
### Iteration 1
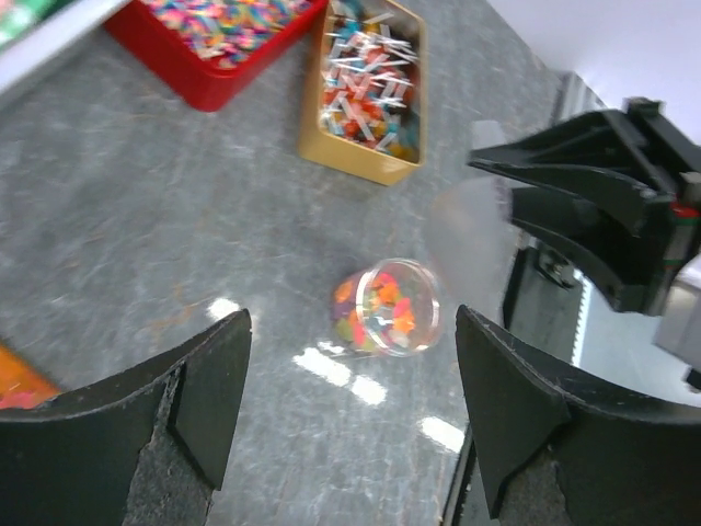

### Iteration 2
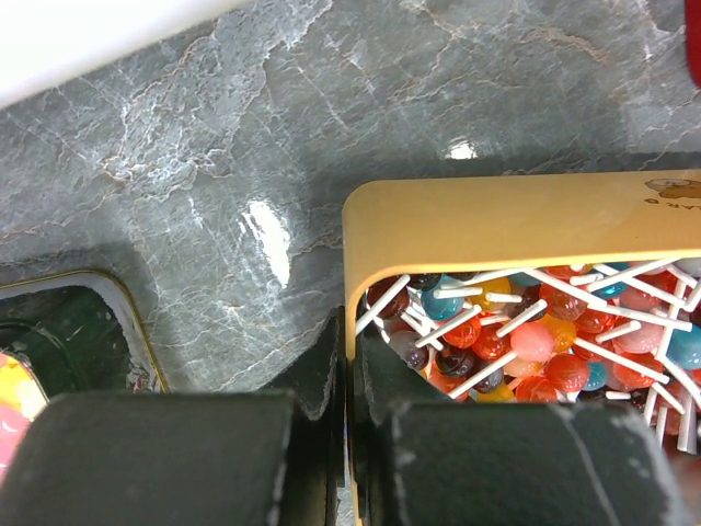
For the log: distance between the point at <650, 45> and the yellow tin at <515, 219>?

8.9 centimeters.

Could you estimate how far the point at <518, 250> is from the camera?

10.3 centimeters.

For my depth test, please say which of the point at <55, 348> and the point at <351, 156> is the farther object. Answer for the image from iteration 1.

The point at <351, 156>.

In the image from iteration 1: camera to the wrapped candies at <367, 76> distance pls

45.2 centimeters.

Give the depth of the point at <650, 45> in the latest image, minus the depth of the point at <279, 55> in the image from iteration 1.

-27.9 centimeters.

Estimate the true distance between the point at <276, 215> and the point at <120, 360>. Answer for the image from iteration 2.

7.6 centimeters.

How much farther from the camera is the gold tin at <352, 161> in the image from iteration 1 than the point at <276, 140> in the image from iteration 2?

26.1 centimeters.

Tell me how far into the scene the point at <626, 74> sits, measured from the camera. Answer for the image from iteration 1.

70.7 centimeters.

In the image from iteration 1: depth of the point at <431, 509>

39.8 centimeters.

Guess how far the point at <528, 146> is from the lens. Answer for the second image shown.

15.5 centimeters.

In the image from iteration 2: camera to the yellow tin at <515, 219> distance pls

11.8 centimeters.

